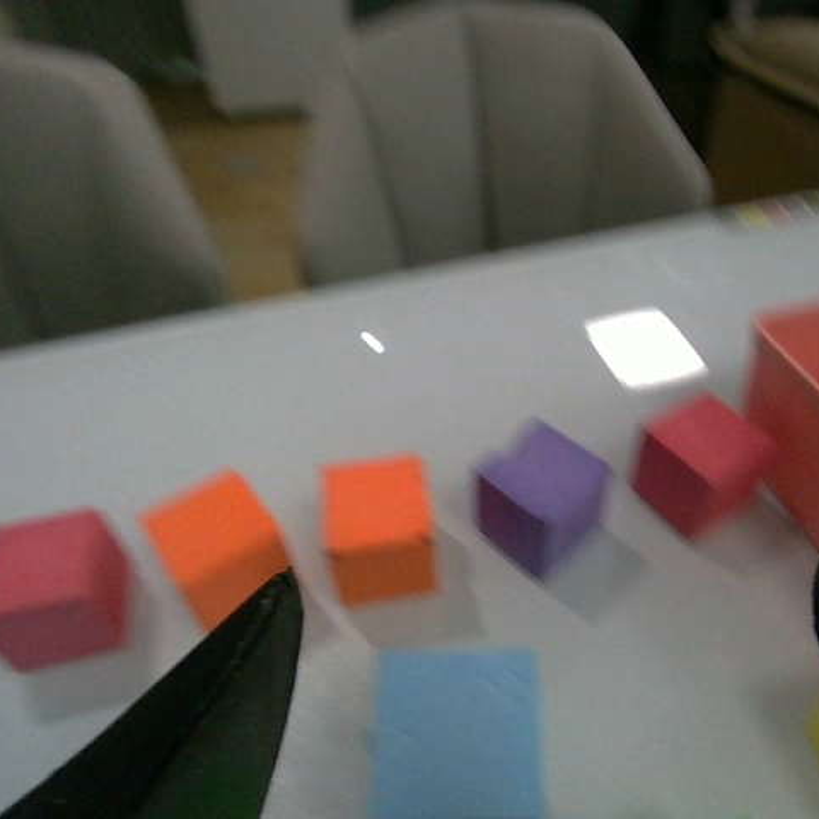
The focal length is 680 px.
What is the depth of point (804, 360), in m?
0.46
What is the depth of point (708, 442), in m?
0.40
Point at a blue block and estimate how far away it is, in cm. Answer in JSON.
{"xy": [456, 732], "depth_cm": 27.8}
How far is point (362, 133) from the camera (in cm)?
76.3
